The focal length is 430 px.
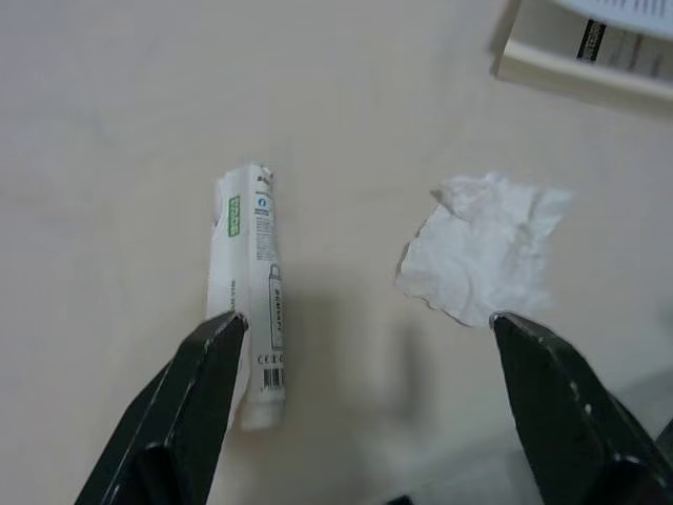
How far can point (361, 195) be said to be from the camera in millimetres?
293

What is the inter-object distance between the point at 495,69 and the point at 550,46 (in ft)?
0.129

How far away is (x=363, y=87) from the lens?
0.327 meters

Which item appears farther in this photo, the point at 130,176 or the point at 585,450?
the point at 130,176

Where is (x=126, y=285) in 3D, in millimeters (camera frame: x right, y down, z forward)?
(-145, 23, 293)

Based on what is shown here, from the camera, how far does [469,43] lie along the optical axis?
12.98 inches

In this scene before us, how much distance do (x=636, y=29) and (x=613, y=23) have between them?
1.4 centimetres

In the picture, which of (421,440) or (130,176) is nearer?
(421,440)

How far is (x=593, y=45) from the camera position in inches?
11.11

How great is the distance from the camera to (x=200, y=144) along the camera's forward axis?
325mm

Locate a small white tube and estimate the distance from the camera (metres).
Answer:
(249,285), 0.244 metres

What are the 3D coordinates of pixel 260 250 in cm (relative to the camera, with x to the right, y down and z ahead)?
(-4.6, 0.0, 25.5)

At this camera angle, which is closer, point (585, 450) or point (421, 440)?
point (585, 450)

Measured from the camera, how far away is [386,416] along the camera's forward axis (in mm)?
242

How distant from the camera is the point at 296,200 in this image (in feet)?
0.957

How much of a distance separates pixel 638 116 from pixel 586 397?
29.8 cm

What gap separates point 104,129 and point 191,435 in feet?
1.121

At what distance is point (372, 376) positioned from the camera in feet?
0.819
